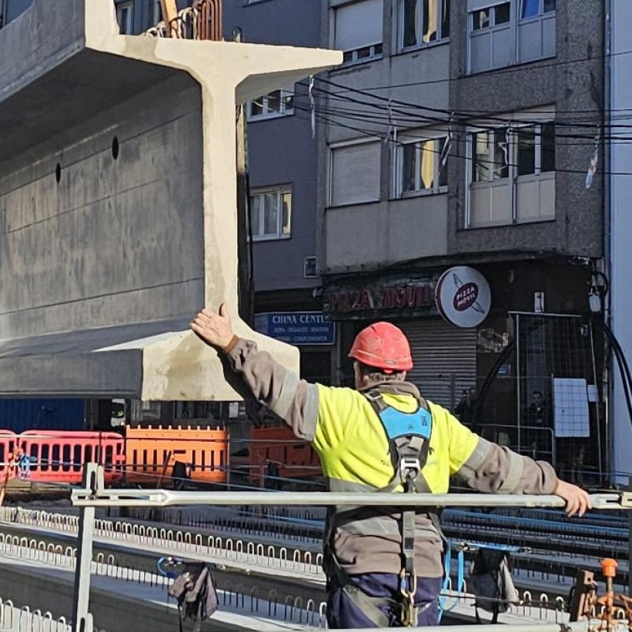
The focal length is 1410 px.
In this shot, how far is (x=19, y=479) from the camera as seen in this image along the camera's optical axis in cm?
2274

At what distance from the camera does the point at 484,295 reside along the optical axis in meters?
27.8

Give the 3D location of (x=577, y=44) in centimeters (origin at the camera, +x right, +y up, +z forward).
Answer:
(495, 514, 2680)

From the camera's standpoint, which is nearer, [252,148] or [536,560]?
[536,560]

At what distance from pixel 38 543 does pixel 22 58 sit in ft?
23.8

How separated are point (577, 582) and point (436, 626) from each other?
91 centimetres

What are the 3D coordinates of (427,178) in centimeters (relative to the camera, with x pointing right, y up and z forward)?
(234, 287, 2966)

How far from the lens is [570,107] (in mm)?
26698

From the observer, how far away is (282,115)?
108ft

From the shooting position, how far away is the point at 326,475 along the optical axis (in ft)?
17.9

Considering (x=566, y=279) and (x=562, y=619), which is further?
(x=566, y=279)

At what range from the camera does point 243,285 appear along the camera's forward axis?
21.2 metres

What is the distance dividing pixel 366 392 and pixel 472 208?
23314mm

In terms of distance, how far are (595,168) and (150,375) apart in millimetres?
19481

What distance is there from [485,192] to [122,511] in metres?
12.2

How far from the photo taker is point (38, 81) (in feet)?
29.9

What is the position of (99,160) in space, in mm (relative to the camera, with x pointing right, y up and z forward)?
(-1525, 1096, 9982)

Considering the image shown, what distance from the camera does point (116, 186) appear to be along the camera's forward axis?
9722 mm

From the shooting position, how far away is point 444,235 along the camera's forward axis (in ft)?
94.6

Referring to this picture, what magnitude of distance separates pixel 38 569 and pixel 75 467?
42.8 feet

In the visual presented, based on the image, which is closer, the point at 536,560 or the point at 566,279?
the point at 536,560

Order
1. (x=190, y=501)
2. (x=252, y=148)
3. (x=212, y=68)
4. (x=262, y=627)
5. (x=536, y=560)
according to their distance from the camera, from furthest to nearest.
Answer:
1. (x=252, y=148)
2. (x=536, y=560)
3. (x=262, y=627)
4. (x=212, y=68)
5. (x=190, y=501)

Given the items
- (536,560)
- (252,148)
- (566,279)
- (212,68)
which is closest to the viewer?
(212,68)
